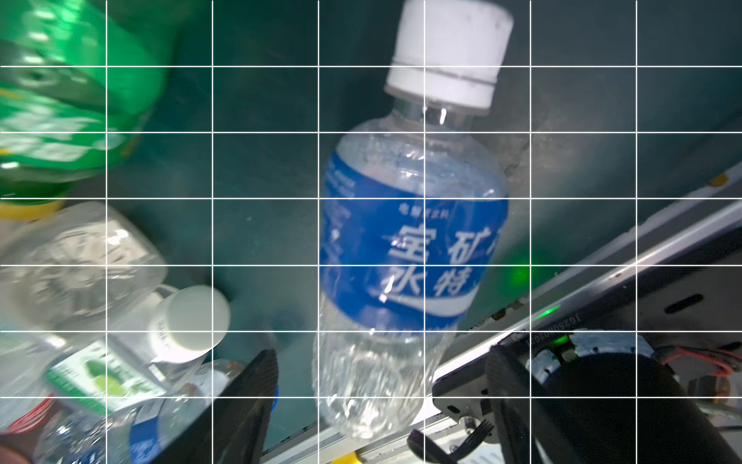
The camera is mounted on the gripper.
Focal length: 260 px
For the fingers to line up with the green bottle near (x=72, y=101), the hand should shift four inches left.
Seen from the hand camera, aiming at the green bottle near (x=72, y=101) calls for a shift up.
